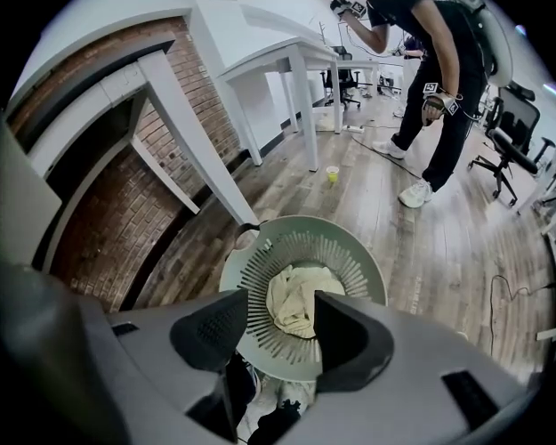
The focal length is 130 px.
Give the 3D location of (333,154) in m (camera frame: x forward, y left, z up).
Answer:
(0.928, -0.420, 0.525)

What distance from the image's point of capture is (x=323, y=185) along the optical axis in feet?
2.531

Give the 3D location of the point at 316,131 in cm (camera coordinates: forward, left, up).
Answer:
(124.7, -40.0, 97.1)

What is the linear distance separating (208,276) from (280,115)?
178.8 cm

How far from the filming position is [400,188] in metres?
0.608

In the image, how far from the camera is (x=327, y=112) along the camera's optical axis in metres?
1.052

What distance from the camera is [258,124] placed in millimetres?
975

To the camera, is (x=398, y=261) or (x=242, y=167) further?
(x=242, y=167)

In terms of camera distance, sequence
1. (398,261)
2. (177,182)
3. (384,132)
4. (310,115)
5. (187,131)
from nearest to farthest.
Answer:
1. (187,131)
2. (398,261)
3. (310,115)
4. (177,182)
5. (384,132)

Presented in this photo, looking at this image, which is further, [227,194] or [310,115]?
[310,115]

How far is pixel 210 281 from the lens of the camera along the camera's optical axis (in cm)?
61.8

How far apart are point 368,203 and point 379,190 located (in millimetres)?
134

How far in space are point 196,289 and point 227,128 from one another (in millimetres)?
1198

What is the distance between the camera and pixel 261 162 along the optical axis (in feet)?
3.652

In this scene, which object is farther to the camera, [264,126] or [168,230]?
[264,126]

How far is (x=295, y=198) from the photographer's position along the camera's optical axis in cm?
77.1

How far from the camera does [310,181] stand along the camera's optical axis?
0.820m

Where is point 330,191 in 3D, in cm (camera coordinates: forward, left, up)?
(72.8, -29.8, 17.6)

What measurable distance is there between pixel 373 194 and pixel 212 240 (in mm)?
964

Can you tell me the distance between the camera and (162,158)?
0.661 metres

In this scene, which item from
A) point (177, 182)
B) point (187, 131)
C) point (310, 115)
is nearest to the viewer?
point (187, 131)

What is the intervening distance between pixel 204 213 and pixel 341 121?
1.490 meters

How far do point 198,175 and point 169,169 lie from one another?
22.2 cm
